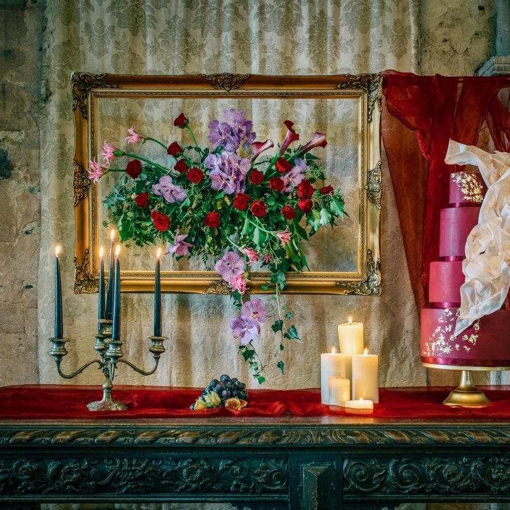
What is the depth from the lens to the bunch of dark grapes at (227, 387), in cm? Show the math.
Edges: (206, 386), (248, 398)
Physical size parallel to the image plane ≈ 15.2 cm
Size in the image = √((248 − 206)² + (398 − 386)²) = 44 px
Focal length ≈ 650 px
Depth = focal length × physical size ÷ size in the image = 650 × 15.2 ÷ 44 = 224.5 cm
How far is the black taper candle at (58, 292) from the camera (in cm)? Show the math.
Edges: (58, 245), (58, 338)
Physical size parallel to the image plane ≈ 29.9 cm
Size in the image = 338 − 245 = 93 px
Depth = focal length × physical size ÷ size in the image = 650 × 29.9 ÷ 93 = 209.0 cm
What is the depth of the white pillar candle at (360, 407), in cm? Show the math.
Edges: (344, 406), (373, 406)
Physical size parallel to the image plane ≈ 9.8 cm
Size in the image = 373 − 344 = 29 px
Depth = focal length × physical size ÷ size in the image = 650 × 9.8 ÷ 29 = 219.7 cm
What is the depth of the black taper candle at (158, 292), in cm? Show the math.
Edges: (158, 249), (157, 336)
Physical size parallel to the image plane ≈ 29.4 cm
Size in the image = √((158 − 157)² + (336 − 249)²) = 87 px
Depth = focal length × physical size ÷ size in the image = 650 × 29.4 ÷ 87 = 219.7 cm
